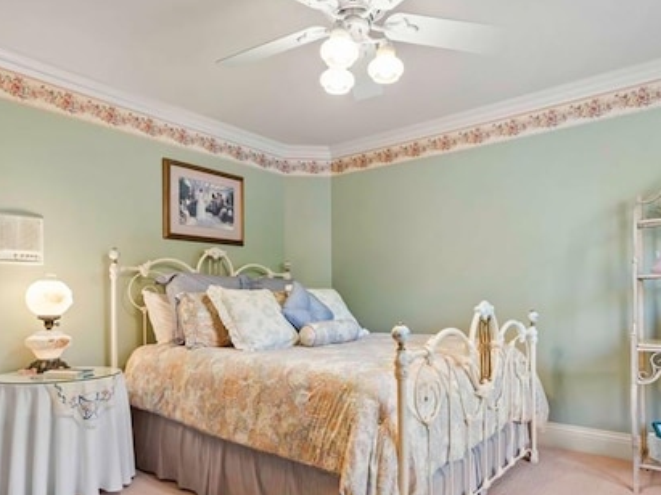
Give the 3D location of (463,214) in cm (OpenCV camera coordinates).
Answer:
(108, -26, 382)

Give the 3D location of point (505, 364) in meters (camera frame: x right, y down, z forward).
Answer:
(0.97, 0.65, 2.55)

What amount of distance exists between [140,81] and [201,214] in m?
1.08

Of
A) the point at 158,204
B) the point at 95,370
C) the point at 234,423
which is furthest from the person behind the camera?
the point at 158,204

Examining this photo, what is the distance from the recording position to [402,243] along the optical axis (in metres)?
4.19

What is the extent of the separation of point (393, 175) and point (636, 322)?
2.28 metres

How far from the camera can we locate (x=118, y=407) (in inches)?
106

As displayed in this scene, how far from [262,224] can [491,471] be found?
2895 millimetres

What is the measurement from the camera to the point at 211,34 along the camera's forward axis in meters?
2.72

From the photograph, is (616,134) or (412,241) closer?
(616,134)

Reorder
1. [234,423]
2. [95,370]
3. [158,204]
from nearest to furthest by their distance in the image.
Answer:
[234,423]
[95,370]
[158,204]

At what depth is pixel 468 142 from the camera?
384 centimetres

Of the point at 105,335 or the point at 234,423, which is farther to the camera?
the point at 105,335

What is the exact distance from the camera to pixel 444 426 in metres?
1.96

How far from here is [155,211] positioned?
3.69 meters

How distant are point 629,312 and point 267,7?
2.82 meters

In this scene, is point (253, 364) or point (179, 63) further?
point (179, 63)

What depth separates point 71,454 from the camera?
2431 mm

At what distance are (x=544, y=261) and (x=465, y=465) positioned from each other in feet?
5.87

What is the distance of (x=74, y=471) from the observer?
2433 millimetres

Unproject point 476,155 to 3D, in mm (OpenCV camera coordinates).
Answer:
(1164, -720, 3798)

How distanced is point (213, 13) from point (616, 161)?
264 cm

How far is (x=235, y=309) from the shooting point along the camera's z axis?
2.91 m
